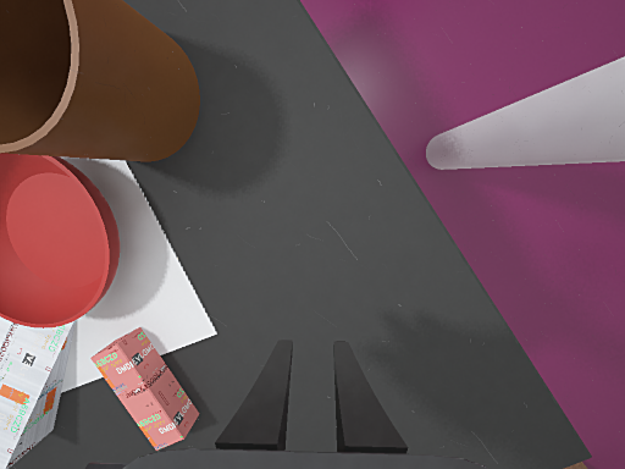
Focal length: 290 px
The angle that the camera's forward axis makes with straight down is 13 deg.
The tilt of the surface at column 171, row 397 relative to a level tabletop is 90 deg.
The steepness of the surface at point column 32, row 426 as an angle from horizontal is 90 deg.
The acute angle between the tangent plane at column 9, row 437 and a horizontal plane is 18 deg.
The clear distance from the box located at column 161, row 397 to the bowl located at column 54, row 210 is 29 millimetres.
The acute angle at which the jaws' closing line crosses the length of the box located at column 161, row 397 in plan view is 60 deg.
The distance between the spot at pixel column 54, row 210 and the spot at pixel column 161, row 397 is 154 millimetres.
